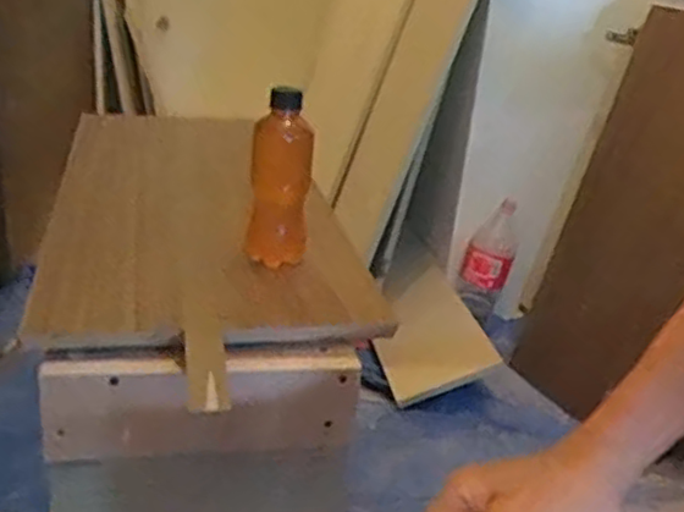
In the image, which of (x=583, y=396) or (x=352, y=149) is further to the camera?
(x=352, y=149)

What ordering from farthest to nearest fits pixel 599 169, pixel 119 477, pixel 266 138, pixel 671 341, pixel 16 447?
pixel 599 169
pixel 16 447
pixel 266 138
pixel 119 477
pixel 671 341

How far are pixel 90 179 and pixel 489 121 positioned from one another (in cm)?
82.9

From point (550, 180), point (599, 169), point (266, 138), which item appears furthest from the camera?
point (550, 180)

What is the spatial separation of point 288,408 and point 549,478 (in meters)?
0.262

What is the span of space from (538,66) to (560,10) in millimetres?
113

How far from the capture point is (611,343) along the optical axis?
1.336 m

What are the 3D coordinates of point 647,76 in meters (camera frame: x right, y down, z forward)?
(0.541, -0.317, 1.354)

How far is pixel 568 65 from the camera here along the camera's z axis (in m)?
1.526

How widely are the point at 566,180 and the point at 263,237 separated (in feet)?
3.276

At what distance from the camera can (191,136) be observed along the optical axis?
1.144 metres

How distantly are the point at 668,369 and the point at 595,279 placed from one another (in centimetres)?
95.5

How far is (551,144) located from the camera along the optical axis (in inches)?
61.58

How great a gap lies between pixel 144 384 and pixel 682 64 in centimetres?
111.2

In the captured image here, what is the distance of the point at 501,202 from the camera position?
1554 millimetres

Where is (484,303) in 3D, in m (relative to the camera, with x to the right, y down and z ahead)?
(0.304, 0.102, 1.645)

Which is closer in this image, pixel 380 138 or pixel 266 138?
pixel 266 138

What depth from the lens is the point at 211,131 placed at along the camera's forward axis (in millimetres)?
1192

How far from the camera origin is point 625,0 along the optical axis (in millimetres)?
1526

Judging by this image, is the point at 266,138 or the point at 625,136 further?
the point at 625,136

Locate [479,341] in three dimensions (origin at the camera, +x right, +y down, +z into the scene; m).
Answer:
(0.291, 0.181, 1.632)

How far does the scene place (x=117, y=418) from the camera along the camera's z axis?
61.1cm

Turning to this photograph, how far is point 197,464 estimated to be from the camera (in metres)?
0.641
